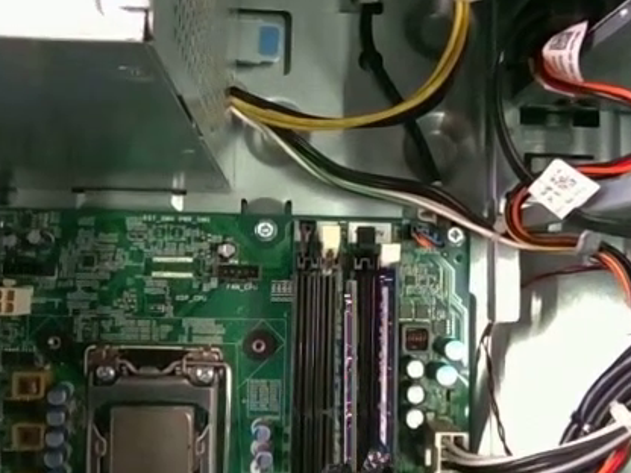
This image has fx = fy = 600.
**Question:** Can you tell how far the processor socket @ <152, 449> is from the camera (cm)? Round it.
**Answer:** Roughly 21 cm

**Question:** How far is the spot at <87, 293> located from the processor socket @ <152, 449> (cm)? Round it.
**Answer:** Roughly 6 cm

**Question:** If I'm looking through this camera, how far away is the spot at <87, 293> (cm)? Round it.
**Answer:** Roughly 22 cm

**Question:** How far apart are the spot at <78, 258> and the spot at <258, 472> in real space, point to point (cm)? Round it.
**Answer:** Roughly 10 cm

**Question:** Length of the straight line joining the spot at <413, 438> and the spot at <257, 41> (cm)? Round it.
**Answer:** Roughly 17 cm

